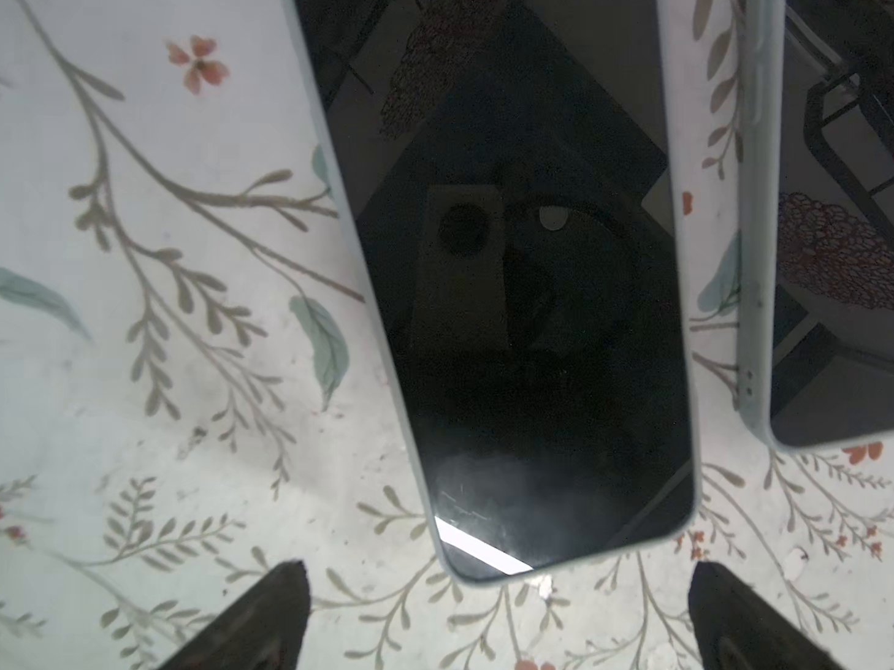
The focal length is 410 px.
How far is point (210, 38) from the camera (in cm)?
8.8
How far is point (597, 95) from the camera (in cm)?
8.6
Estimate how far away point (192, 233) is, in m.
0.096
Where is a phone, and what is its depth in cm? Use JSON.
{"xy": [499, 132], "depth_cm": 8.6}
